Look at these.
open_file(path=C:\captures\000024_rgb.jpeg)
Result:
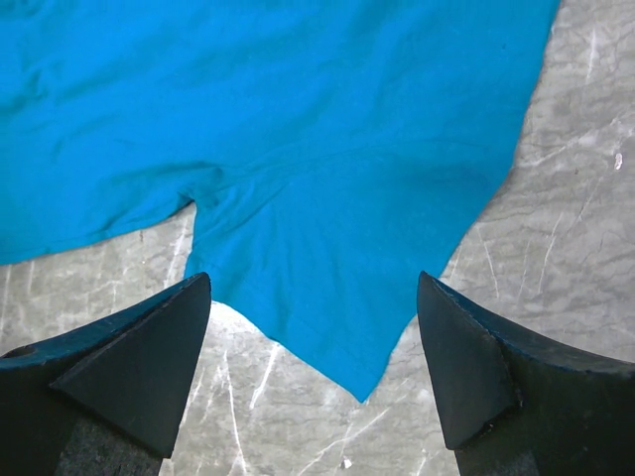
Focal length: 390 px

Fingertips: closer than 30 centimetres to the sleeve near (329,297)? yes
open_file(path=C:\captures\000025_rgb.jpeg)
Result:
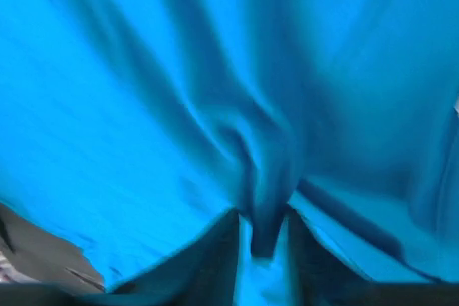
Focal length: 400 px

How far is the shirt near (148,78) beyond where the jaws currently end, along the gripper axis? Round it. About 6 centimetres.
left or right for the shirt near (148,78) From what I can see, left.
